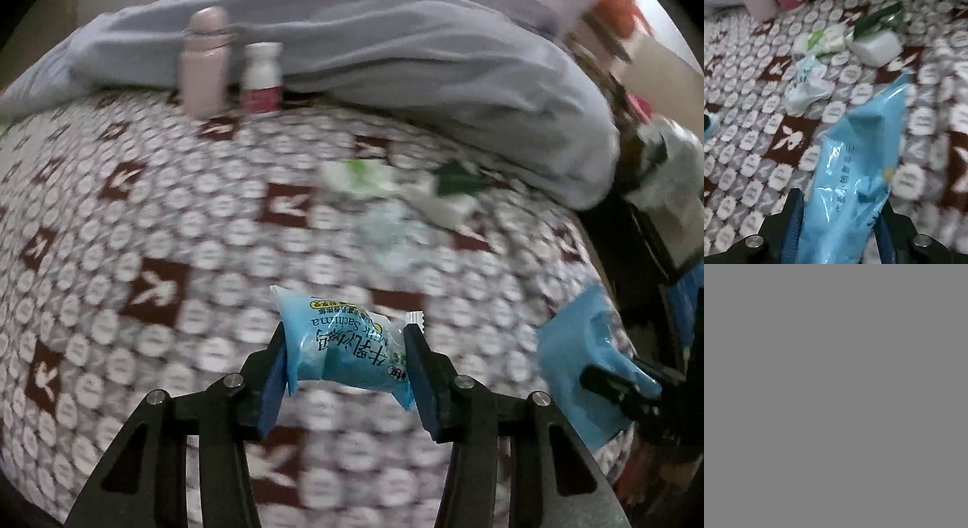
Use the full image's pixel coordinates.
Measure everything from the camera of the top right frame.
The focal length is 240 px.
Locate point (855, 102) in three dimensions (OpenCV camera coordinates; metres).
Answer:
(0.020, -0.031, 0.245)

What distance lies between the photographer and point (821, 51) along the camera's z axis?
1.002 feet

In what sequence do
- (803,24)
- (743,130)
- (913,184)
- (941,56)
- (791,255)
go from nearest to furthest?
(791,255) < (913,184) < (941,56) < (743,130) < (803,24)

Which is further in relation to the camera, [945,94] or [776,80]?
[776,80]

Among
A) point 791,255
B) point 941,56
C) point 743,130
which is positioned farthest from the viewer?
point 743,130

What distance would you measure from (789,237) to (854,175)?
4.1cm

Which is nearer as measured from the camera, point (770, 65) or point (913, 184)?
point (913, 184)

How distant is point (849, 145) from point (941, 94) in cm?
12.0

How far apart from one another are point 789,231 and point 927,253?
0.053 m

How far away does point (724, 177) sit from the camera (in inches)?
10.12

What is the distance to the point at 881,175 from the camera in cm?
10.6

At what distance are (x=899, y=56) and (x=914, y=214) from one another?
0.174 meters

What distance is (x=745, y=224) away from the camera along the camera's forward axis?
0.204m

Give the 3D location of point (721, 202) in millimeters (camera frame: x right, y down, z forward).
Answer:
(-125, 78, 234)

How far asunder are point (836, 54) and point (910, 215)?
0.744 ft

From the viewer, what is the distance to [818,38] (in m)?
0.312

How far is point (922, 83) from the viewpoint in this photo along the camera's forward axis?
0.217 metres

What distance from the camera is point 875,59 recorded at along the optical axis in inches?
9.69

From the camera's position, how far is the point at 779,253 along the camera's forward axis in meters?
0.074

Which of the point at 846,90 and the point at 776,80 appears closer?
the point at 846,90

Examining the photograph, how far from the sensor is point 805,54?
0.312m

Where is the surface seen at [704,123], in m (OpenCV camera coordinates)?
(-0.121, -0.008, 0.197)

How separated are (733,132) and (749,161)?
6.8 cm
